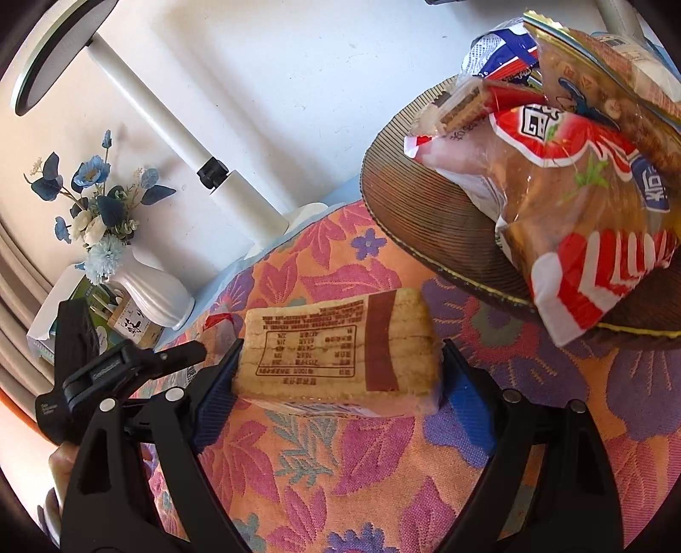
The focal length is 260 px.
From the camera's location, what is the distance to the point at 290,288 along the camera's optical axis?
226mm

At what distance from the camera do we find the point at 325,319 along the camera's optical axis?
0.100 metres

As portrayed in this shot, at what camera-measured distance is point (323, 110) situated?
295 mm

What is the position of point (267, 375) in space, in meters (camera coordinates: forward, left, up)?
(0.091, 0.028, -0.039)

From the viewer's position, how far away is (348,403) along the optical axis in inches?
3.21

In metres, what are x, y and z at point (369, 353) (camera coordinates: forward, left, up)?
(0.088, -0.010, -0.028)

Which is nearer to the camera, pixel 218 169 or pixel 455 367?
pixel 455 367

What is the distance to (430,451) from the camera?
9.0cm

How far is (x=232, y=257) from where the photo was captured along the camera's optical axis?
43.8 centimetres

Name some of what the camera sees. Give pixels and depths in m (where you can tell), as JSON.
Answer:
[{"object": "red-and-white bread bag", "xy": [587, 221]}, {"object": "layered wafer pack", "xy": [336, 348], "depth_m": 0.092}, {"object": "brown ribbed tray", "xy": [425, 204]}]

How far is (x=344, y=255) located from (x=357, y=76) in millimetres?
242

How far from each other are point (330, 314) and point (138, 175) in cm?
41.6

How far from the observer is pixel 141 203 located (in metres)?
0.314

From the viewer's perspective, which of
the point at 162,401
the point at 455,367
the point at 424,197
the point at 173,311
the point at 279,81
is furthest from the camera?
the point at 173,311

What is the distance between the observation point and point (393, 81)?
10.63 inches

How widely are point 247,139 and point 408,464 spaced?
0.380 metres

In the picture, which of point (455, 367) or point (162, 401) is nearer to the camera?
point (162, 401)

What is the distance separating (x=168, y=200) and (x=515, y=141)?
0.453 metres
